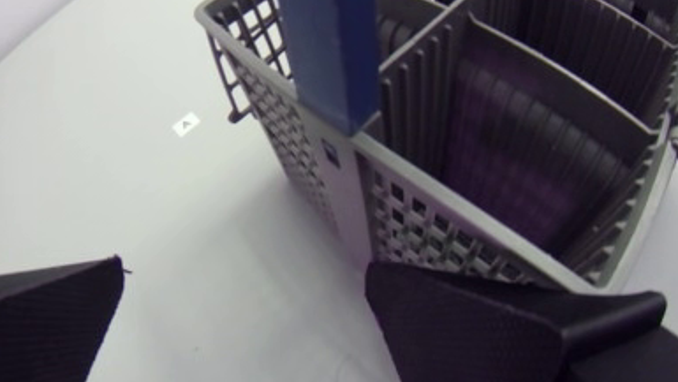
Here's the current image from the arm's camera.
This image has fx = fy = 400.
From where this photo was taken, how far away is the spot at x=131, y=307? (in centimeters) 19.8 cm, roughly.
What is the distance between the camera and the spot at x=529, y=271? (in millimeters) Its depth is about 79 mm.
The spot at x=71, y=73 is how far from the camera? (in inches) The depth is 12.7 in.
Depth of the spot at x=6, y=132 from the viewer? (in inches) 11.7 in or so.
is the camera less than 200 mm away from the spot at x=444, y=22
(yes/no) Yes
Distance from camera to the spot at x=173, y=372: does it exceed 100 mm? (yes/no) Yes
